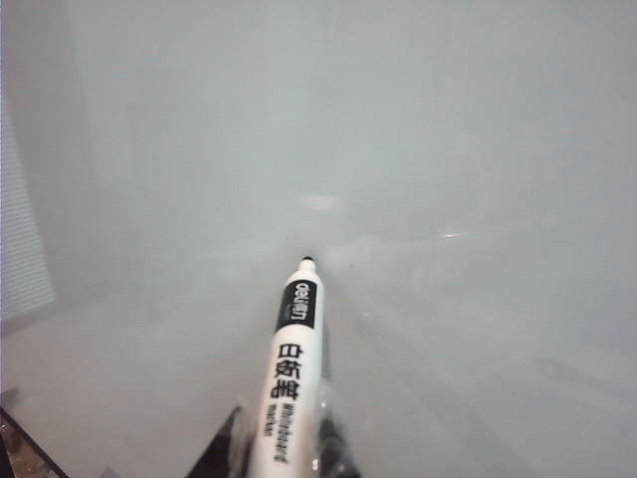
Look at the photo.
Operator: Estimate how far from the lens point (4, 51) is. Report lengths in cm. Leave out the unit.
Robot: 40.1
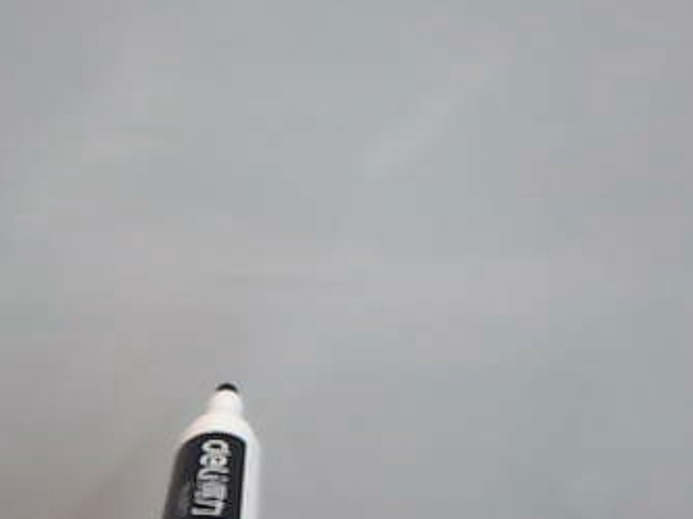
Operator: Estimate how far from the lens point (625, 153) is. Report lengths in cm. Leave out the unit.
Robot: 28.2
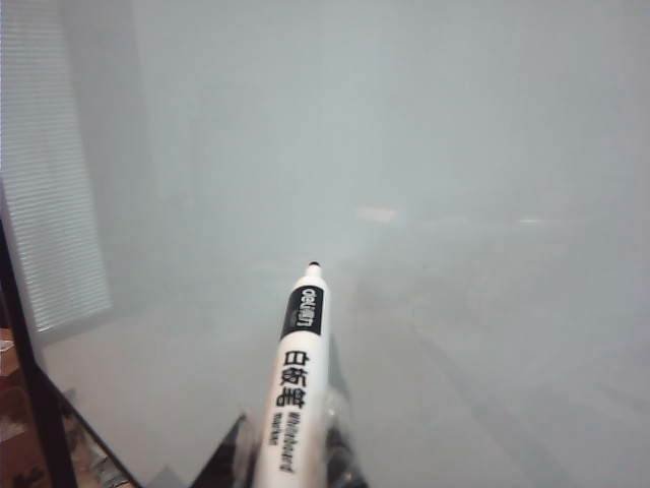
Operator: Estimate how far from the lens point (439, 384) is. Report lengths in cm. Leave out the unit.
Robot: 22.0
